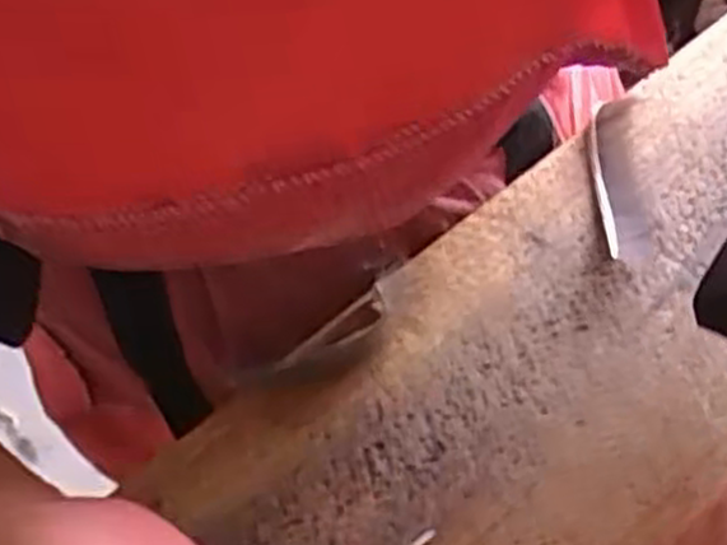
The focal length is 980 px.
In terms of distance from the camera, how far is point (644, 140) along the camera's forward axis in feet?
1.50

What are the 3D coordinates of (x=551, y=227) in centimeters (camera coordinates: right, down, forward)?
(8.5, -2.1, 43.8)

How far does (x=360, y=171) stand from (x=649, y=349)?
0.16 metres

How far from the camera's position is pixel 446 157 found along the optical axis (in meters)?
0.32

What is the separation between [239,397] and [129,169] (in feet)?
0.47

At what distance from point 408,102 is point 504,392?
0.478 ft

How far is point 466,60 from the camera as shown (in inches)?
11.55

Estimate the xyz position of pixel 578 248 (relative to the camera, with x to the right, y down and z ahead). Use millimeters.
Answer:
(96, -11, 430)

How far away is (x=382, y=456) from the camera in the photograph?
39.0 centimetres

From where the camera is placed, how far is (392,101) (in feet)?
0.97

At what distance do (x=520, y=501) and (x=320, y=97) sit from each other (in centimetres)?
17.2

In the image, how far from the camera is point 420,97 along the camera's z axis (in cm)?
29.7

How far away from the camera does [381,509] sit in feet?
1.24

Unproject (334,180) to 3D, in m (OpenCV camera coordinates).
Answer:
(-0.006, -0.027, 0.312)

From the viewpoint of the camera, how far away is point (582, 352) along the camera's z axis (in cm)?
40.0

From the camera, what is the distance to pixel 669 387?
0.38 m

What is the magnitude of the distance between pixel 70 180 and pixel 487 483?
0.588ft
